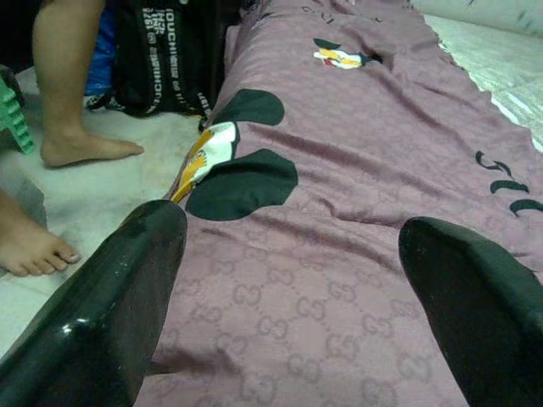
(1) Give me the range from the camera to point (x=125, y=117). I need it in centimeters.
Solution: 110.3 cm or so.
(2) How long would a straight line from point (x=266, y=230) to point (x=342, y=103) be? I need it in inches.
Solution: That's roughly 10.9 in.
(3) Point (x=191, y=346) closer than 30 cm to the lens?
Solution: Yes.
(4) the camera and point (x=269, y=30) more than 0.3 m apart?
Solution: Yes.
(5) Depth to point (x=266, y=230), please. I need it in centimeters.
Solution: The depth is 23.7 cm.
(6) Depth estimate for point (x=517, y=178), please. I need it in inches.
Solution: The camera is 14.5 in from point (x=517, y=178).
